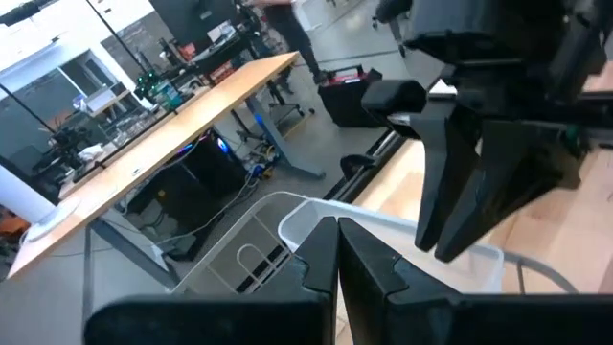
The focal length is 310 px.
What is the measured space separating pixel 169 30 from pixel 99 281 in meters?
2.140

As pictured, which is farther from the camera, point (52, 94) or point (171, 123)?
point (52, 94)

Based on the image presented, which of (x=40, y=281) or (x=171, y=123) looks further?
(x=40, y=281)

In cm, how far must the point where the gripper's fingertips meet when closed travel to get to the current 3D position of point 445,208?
9.5

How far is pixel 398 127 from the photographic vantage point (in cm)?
23.9

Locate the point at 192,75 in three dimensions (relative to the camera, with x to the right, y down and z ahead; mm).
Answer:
(-1000, -863, 2658)

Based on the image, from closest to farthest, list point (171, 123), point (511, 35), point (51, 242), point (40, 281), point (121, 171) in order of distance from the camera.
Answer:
point (511, 35), point (51, 242), point (121, 171), point (171, 123), point (40, 281)

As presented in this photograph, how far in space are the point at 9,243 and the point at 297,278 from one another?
5908mm

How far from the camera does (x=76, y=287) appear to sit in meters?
2.681

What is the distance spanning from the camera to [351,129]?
2.467m

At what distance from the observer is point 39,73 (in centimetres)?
254.9

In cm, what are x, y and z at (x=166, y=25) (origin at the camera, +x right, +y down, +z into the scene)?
(-111.4, -116.8, 239.4)

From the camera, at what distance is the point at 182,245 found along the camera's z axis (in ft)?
7.031

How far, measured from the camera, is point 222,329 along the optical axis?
0.035 metres

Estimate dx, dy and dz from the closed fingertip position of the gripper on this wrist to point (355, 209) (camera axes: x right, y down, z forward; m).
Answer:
(0.033, 0.012, 0.177)

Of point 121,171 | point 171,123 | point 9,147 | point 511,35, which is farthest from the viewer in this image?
point 9,147

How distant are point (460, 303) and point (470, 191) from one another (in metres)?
0.137

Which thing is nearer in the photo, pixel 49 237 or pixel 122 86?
pixel 49 237

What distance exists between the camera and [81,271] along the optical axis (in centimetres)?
285.9

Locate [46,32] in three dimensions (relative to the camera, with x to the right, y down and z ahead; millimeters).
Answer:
(-2167, -1182, 2532)

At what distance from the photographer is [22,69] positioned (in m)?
2.474

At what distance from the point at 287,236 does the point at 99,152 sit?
2487 mm

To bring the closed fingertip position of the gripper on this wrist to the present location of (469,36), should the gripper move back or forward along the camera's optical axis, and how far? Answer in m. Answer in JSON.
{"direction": "forward", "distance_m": 0.025}

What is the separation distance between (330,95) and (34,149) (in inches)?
93.13

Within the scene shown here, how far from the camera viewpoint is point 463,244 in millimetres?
161

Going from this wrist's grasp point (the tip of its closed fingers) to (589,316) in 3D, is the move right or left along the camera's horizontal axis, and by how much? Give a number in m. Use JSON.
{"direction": "right", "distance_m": 0.022}

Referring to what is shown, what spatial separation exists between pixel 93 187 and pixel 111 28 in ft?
5.125
